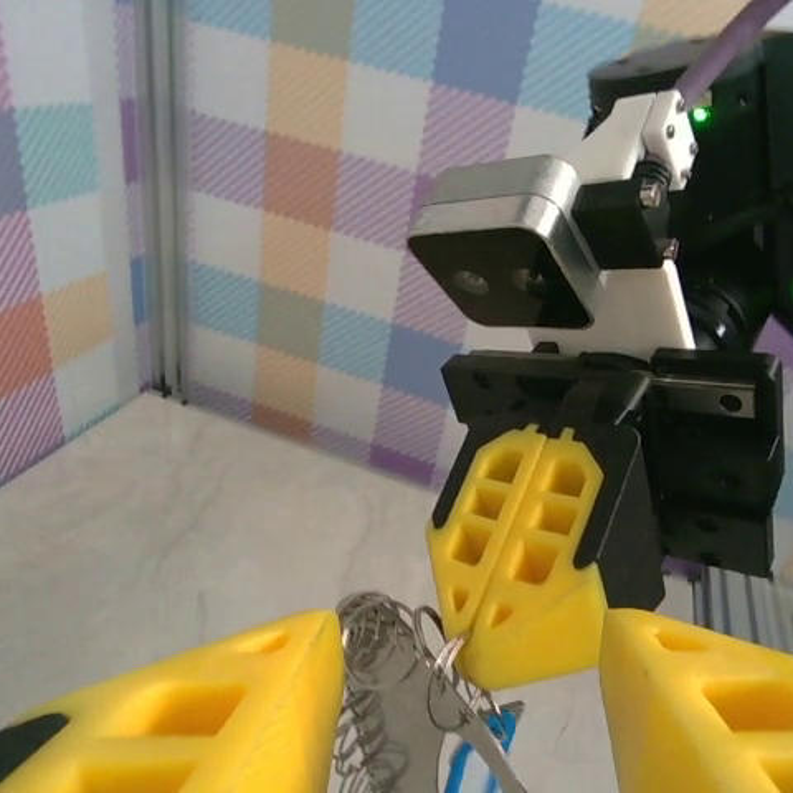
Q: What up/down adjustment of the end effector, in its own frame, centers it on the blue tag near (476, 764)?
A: 8 cm down.
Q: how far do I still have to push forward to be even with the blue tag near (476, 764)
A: 4 cm.
